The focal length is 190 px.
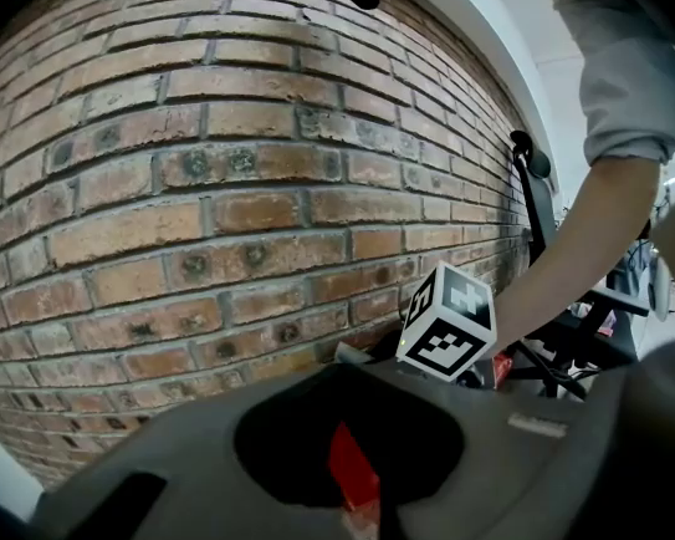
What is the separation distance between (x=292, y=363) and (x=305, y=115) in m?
0.378

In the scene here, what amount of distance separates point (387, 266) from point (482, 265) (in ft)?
1.555

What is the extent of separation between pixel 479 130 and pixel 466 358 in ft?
2.274

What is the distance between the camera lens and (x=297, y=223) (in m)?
0.245

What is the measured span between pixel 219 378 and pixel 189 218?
0.756ft

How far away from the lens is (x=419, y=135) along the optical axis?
0.318 m

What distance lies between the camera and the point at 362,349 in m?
0.353

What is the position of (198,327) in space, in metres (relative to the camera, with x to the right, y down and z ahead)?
(-0.183, 0.075, 0.206)

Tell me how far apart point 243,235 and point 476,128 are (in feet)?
2.329

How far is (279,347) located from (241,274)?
127mm

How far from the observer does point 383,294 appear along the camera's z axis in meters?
0.349

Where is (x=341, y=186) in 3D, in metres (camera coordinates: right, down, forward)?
(0.006, -0.124, 0.264)

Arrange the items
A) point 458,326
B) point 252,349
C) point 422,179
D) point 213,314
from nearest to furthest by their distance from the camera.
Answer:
point 458,326, point 213,314, point 252,349, point 422,179

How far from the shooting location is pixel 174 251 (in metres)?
0.179

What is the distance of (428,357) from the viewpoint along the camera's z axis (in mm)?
148

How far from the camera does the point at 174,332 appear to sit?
0.191 meters

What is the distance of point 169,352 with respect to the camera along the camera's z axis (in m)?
0.190

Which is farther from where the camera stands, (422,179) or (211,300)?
(422,179)

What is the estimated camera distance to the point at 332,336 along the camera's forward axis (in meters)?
0.312

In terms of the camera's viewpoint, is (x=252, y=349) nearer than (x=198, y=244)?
No

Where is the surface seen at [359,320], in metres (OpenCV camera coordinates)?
(0.041, 0.092, 0.334)

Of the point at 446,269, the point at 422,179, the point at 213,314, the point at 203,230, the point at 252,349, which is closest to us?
the point at 446,269
